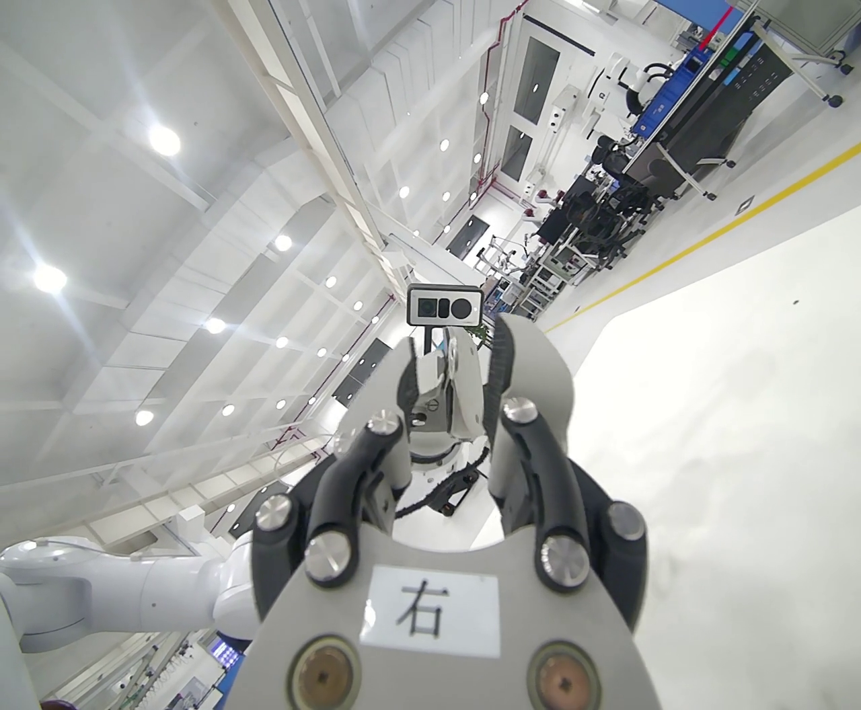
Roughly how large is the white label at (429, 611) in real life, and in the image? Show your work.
Actual size ≈ 2.2 cm
Edge pixels: (366, 605), (499, 618)
Size in the image = √((499 - 366)² + (618 - 605)²) = 134 px
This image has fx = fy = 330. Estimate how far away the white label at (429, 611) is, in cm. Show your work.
Distance = focal length · actual size / size in the image = 330 · 2.2 / 134 = 5.4 cm
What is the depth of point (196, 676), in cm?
353.5
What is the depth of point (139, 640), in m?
4.009
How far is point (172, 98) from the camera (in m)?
2.440
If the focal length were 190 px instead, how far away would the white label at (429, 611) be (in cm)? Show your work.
Distance = focal length · actual size / size in the image = 190 · 2.2 / 134 = 3.1 cm
